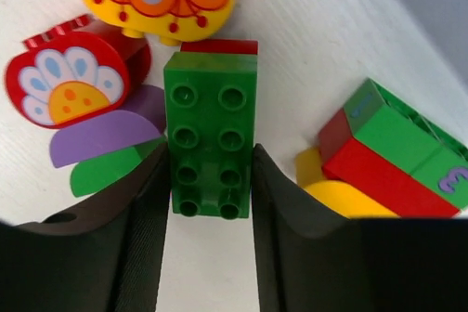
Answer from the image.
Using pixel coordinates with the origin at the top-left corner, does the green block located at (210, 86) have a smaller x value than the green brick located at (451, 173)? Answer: yes
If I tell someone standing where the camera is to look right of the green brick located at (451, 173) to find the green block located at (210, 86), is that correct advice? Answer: no
